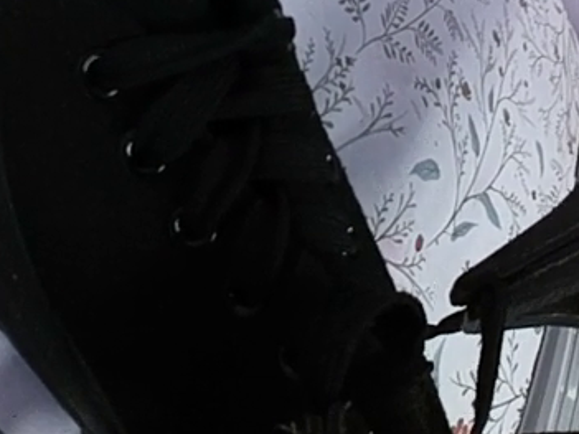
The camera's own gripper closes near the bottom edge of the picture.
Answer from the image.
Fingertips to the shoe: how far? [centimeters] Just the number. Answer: 4.4
